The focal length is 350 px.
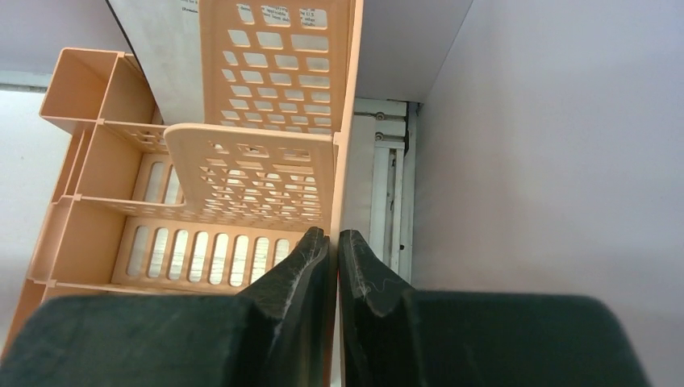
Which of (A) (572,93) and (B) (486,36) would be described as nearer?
(A) (572,93)

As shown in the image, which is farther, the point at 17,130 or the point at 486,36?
the point at 17,130

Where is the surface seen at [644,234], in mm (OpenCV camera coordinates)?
(110, 15, 125)

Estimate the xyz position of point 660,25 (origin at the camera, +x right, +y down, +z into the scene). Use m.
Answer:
(0.115, -0.060, 0.125)

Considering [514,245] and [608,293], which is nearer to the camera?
[608,293]

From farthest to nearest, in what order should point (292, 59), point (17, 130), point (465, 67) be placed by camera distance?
point (17, 130) → point (465, 67) → point (292, 59)

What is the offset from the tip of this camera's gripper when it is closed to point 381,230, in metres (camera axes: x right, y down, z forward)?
(0.054, 0.027, 0.273)

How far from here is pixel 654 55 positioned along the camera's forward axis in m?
0.126

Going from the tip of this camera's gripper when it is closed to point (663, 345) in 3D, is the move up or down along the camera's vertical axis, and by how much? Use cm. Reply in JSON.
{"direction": "down", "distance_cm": 3.3}

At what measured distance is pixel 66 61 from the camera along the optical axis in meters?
0.369

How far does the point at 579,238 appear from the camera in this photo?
0.517ft

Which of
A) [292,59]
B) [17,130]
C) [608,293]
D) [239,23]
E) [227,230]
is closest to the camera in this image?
[608,293]

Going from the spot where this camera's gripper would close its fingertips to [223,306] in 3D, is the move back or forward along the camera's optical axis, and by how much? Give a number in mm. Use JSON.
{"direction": "back", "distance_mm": 116}

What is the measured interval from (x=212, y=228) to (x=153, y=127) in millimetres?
123

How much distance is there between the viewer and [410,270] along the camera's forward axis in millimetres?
423

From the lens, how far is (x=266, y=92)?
25.5cm

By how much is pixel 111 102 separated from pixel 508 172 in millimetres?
382

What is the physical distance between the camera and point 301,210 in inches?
11.43

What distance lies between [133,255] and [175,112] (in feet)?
0.553

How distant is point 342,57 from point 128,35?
0.237 meters

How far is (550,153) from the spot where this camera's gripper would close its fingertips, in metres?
0.126

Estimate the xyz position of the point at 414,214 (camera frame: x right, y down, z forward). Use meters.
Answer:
(0.094, 0.027, 0.442)

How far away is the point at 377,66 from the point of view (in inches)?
16.12

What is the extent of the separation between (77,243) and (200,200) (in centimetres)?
16.4

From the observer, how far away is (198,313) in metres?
0.032

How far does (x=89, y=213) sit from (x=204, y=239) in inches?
4.41

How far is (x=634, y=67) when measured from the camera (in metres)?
0.134
